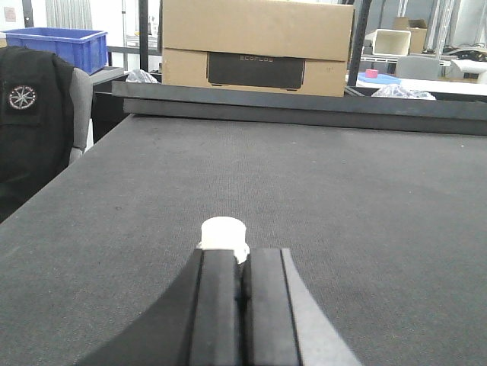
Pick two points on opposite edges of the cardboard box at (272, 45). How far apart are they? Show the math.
Real span ~ 46.6 cm
Opposite edges: (162, 38), (348, 50)
Span in pixels = sqrt((348 - 162)**2 + (50 - 38)**2) = 186 px
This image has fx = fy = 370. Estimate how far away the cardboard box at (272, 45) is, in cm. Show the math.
Depth = focal length * real span / span in pixels = 370 * 46.6 / 186 = 92.7 cm
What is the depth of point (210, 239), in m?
0.14
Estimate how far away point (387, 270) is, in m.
0.39
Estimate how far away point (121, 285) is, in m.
0.34
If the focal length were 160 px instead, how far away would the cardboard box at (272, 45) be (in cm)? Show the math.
Depth = focal length * real span / span in pixels = 160 * 46.6 / 186 = 40.1 cm
